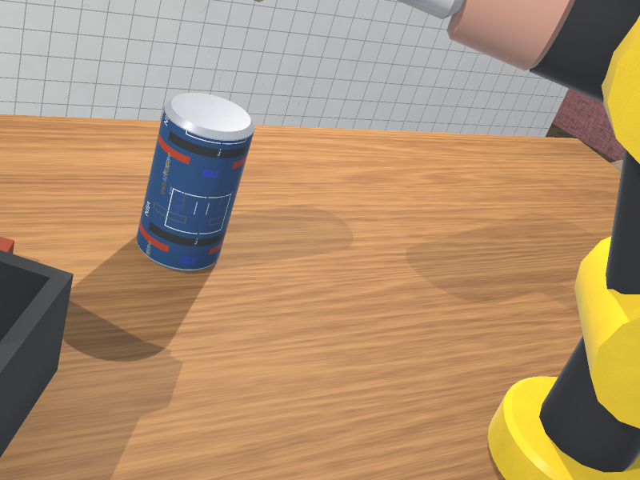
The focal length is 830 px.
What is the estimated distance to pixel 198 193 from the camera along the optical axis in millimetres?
590

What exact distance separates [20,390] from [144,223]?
0.672 ft

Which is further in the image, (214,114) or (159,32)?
(159,32)

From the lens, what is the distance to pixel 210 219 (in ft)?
1.994

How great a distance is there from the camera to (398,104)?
3.433 ft

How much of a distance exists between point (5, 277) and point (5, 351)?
73 millimetres

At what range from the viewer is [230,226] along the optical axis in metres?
0.703

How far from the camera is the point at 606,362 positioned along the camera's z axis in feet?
1.538

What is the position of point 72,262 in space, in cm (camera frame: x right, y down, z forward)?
(-18.0, 1.6, 60.2)

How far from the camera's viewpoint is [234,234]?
695 millimetres

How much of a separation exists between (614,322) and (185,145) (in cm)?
30.1

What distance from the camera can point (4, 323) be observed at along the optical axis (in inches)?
19.08

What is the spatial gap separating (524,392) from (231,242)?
263 mm

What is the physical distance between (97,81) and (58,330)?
0.423 meters

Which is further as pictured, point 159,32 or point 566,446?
point 159,32

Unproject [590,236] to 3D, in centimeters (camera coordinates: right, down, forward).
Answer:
(29.4, -0.4, 89.9)

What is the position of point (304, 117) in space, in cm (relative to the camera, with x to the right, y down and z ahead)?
(-1.9, -14.7, 98.9)

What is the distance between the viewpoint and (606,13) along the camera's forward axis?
0.388m

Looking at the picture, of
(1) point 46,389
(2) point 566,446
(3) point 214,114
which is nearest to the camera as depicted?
(1) point 46,389

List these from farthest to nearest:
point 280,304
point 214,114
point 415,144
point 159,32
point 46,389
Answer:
point 415,144
point 159,32
point 280,304
point 214,114
point 46,389

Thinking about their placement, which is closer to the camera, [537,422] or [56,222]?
[537,422]

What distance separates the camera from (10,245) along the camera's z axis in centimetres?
56.4

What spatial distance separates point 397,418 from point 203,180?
0.700 ft
